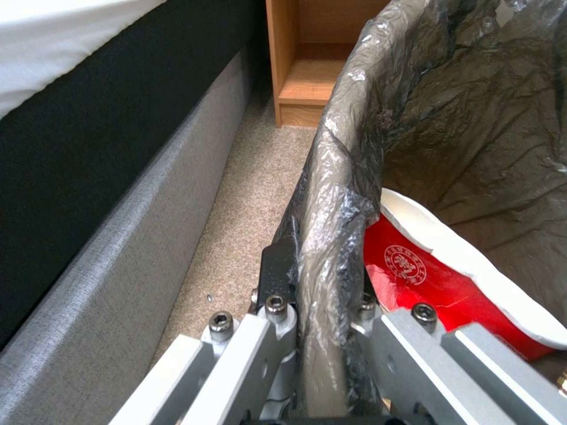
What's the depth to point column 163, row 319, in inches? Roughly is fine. 19 in.
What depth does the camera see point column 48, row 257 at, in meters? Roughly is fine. 0.30 m.
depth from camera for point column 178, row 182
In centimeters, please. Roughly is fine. 48 cm.
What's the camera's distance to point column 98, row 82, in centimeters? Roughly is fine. 33 cm.
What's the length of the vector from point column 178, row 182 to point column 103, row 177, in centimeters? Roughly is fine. 14 cm.
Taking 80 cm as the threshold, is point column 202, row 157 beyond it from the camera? No.
